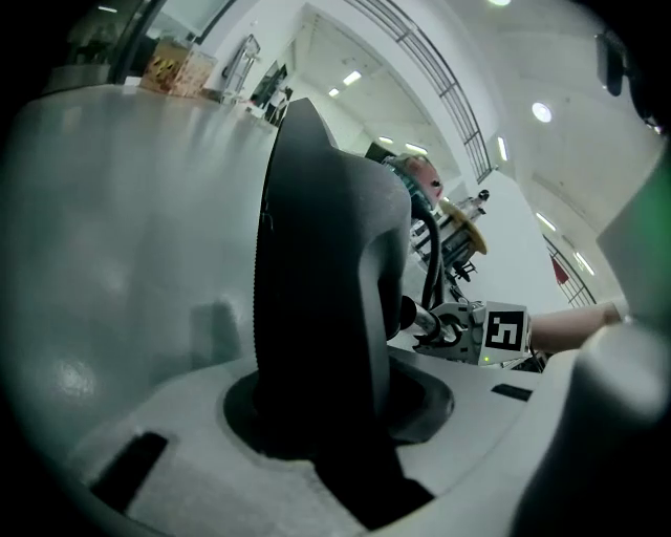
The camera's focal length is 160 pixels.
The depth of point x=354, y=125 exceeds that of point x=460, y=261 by 283 centimeters.
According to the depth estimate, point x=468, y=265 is 326 centimeters from the camera.
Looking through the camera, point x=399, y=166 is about 55 centimeters away.
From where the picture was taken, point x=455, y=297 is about 208 centimeters away.
